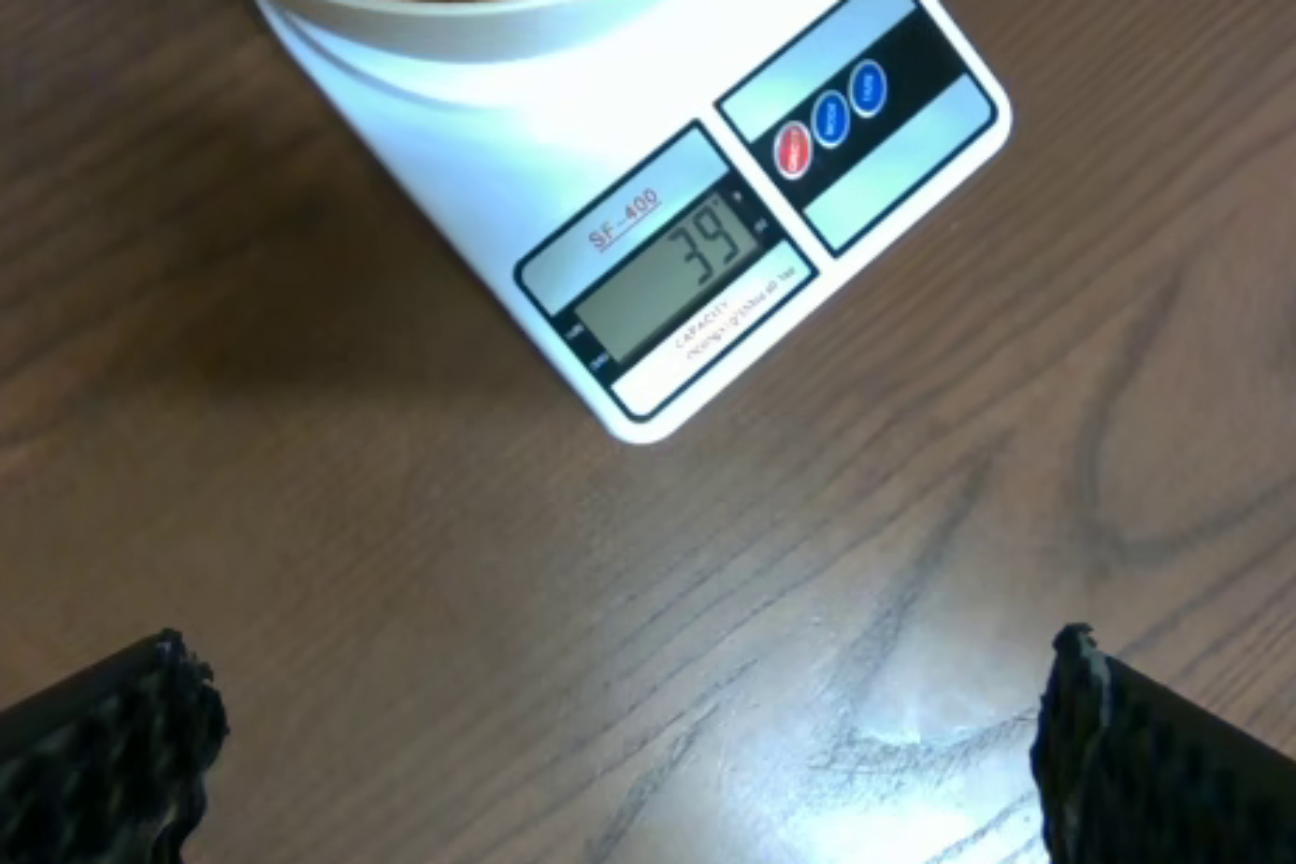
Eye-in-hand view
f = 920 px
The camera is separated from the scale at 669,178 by 251mm.
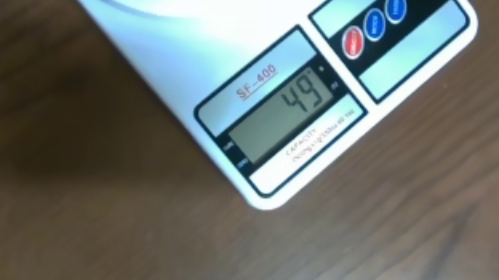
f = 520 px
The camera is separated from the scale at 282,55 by 251mm.
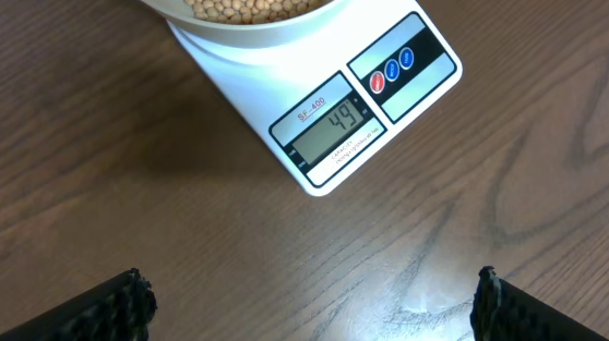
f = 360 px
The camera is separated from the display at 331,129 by 252mm.
